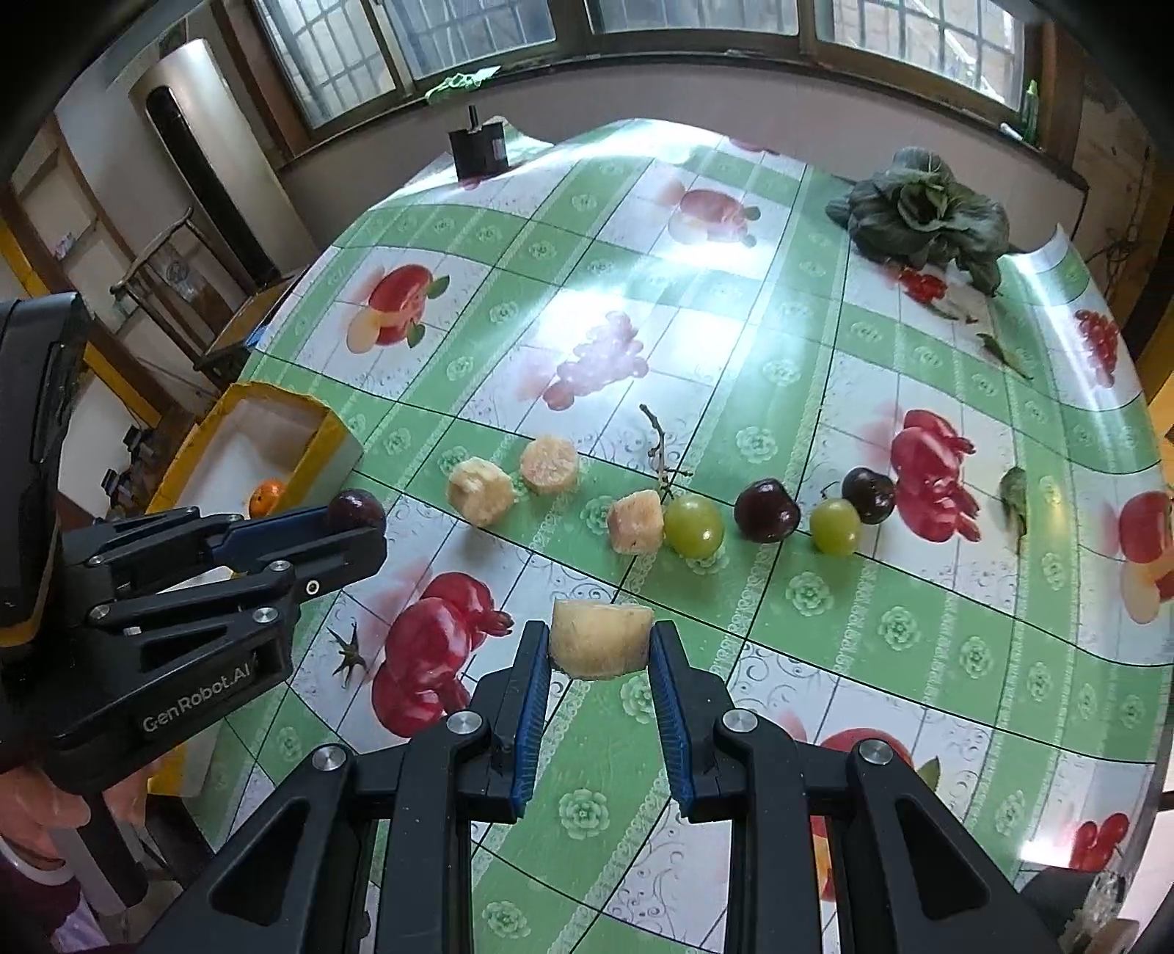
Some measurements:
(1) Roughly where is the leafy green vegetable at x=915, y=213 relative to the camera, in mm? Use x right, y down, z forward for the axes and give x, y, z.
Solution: (268, -253, 235)
